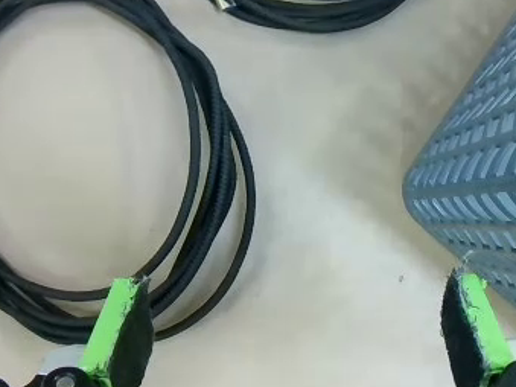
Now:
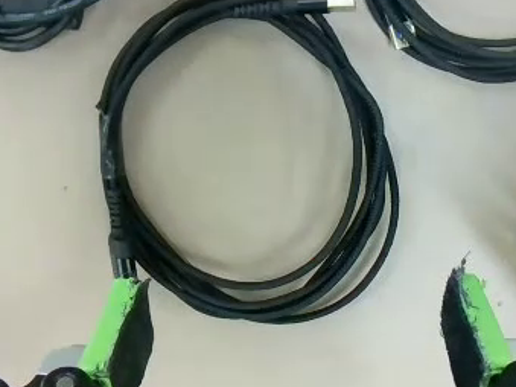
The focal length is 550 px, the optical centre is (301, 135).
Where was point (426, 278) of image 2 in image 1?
[306, 260]
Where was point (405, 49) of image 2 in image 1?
[233, 10]
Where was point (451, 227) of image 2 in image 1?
[320, 196]
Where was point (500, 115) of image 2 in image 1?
[348, 64]
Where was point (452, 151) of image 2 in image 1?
[303, 110]
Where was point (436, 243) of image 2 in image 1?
[307, 216]
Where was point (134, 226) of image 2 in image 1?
out of view
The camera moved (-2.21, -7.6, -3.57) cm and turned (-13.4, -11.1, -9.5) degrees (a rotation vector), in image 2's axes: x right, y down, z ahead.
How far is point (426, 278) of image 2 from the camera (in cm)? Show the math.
Match in image 1: (306, 260)
Lens distortion: too large to triangulate
Depth by eye ≈ 29.1 cm
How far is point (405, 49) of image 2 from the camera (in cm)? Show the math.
Match in image 1: (233, 10)
Lens distortion: small
With the camera's turn undone = (233, 10) rotated by (13.4, 11.1, 9.5) degrees = (374, -137)
Shift in y = -137 − 49 = -186 px
Pixels from centre = -137 − 135 = -272 px
Depth = (focal length × move down − pixels from centre × move ahead) / shift = (550 × (-7.6) − (-272) × (-3.57)) / (-186) = (-4180 − 971.04) / (-186) = -5151.04 / (-186) = 27.7 cm
